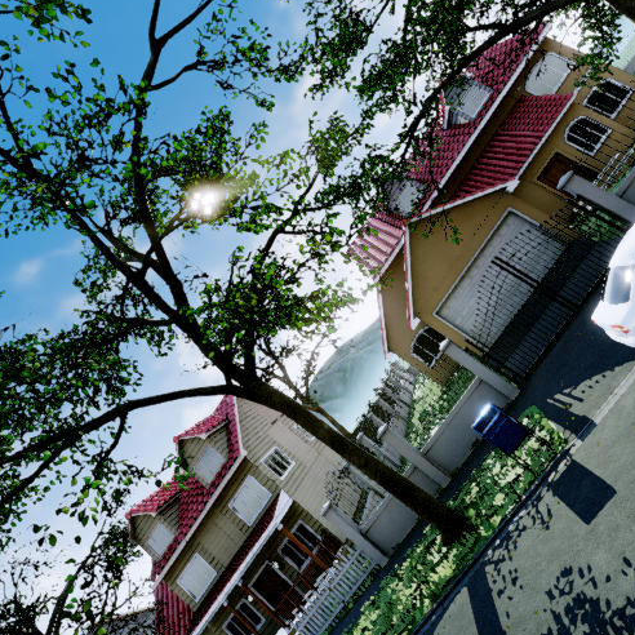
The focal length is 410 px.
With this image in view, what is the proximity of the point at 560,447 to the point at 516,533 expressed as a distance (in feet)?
6.19

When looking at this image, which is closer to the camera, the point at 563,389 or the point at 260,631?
the point at 563,389

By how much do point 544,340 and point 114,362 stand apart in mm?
12071

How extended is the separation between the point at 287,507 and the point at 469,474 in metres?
9.60

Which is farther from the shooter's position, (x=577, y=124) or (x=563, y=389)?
(x=577, y=124)

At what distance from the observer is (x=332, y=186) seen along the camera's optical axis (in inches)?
601

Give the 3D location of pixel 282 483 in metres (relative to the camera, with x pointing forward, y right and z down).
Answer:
(20.02, -1.70, 7.61)

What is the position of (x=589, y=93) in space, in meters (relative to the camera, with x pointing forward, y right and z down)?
(19.95, 13.51, -11.22)

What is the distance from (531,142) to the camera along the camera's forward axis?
19.0 meters

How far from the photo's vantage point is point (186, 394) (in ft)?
32.8

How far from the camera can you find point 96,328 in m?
12.3

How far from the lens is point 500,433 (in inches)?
354

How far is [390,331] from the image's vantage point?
2357 centimetres

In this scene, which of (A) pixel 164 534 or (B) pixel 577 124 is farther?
(A) pixel 164 534

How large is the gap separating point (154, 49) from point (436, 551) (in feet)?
46.4

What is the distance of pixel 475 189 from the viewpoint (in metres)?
20.9

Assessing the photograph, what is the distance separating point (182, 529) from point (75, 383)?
55.5ft

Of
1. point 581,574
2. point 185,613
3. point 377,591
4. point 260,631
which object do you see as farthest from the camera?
point 185,613

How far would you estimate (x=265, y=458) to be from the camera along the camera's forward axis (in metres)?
20.9

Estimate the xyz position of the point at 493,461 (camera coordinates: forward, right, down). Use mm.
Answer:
(11025, 4472, 3601)

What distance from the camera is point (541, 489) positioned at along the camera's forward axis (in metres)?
8.51

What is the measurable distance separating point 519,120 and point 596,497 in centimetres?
1924

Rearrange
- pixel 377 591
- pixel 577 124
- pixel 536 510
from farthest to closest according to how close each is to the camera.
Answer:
1. pixel 577 124
2. pixel 377 591
3. pixel 536 510
